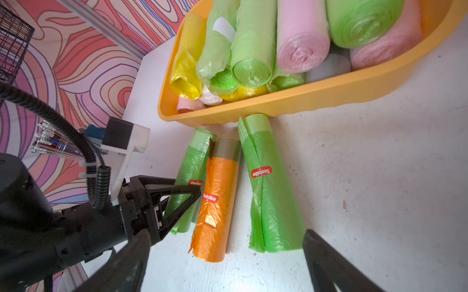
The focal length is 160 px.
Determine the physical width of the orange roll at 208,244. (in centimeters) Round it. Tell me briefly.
Measured across, the orange roll at 208,244 comes to 4 centimeters.
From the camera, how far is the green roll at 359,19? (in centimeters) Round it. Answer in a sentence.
The range from the camera to the green roll at 359,19 is 13 centimeters.
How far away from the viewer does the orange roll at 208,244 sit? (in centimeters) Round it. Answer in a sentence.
From the lens, the orange roll at 208,244 is about 21 centimeters away.
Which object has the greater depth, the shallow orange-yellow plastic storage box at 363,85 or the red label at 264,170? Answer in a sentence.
Of the shallow orange-yellow plastic storage box at 363,85 and the red label at 264,170, the one with the larger depth is the red label.
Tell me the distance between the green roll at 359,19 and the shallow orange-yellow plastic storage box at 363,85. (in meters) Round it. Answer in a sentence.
From the green roll at 359,19 to the shallow orange-yellow plastic storage box at 363,85 it is 0.05 meters.
